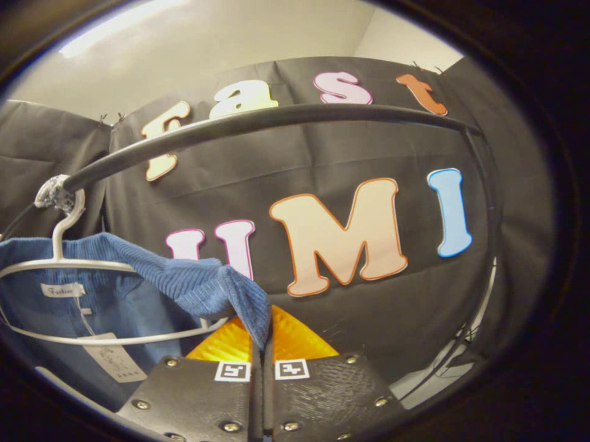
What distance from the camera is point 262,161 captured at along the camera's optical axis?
1.749ft

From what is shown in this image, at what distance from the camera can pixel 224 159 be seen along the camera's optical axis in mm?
546

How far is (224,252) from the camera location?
0.533m

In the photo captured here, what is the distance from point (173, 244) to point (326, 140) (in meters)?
0.595

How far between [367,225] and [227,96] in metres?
0.673

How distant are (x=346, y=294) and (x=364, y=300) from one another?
0.062 meters

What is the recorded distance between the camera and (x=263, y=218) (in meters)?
0.526

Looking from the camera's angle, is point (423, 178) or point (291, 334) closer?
point (291, 334)

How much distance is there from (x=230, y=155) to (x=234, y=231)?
10.51 inches

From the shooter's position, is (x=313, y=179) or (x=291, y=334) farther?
(x=313, y=179)

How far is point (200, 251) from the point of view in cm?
53.4

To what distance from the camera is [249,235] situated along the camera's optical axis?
52.7 cm

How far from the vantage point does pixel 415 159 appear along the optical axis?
0.503 m

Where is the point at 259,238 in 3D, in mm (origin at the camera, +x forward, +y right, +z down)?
(524, -95, 54)

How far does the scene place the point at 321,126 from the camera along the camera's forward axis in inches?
20.78

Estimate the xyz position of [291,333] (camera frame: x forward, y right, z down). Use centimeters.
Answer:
(9.6, 0.1, 7.3)

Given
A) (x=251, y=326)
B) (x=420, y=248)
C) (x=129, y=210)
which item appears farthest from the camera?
(x=129, y=210)
